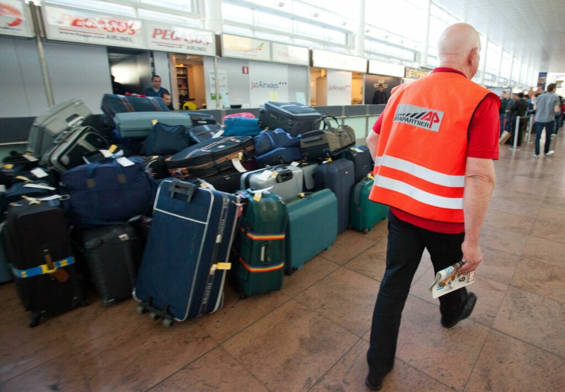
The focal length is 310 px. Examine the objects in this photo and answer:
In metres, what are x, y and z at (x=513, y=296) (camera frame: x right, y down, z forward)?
(1.65, 0.72, 2.22)

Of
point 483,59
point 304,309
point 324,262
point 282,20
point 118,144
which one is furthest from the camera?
point 483,59

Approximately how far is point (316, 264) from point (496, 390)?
145 centimetres

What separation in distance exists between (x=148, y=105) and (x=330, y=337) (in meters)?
3.17

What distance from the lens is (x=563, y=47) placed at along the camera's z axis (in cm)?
2581

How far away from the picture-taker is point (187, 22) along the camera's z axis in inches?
293

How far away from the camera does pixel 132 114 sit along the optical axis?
3131mm

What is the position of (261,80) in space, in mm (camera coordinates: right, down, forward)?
(-571, -3182, 8570)

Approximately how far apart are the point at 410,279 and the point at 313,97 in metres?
11.2

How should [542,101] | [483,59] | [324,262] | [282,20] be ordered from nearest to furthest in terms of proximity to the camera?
[324,262], [542,101], [282,20], [483,59]

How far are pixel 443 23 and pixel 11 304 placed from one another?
2135 centimetres

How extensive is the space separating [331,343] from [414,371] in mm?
443

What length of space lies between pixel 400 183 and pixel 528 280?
1.93m

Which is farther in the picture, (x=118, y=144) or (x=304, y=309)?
(x=118, y=144)

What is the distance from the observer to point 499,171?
20.4ft

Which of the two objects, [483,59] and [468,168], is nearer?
[468,168]

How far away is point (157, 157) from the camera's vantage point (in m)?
2.81

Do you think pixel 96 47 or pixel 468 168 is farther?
pixel 96 47

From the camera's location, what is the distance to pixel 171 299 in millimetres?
1893

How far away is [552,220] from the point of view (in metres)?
3.63

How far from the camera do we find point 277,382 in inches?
60.9

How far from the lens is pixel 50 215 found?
1.94m

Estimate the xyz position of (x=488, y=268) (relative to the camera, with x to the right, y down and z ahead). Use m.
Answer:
(1.73, 0.61, 2.60)
